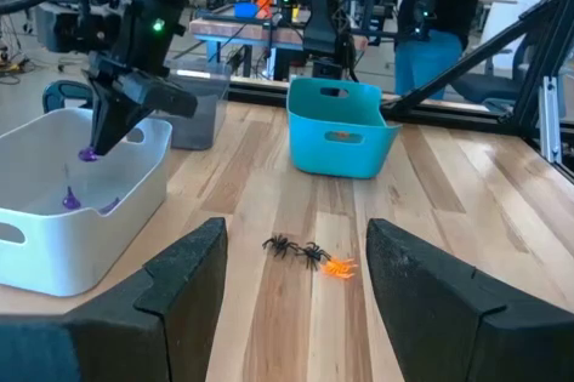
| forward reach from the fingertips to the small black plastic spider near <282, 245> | 23.7 centimetres. |
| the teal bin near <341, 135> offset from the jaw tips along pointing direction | 38.3 centimetres. |
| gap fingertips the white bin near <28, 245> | 24.5 centimetres. |
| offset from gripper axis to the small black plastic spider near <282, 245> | Right 0.5 centimetres and down 14.2 centimetres. |
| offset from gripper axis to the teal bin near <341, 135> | Right 8.4 centimetres and down 7.1 centimetres. |
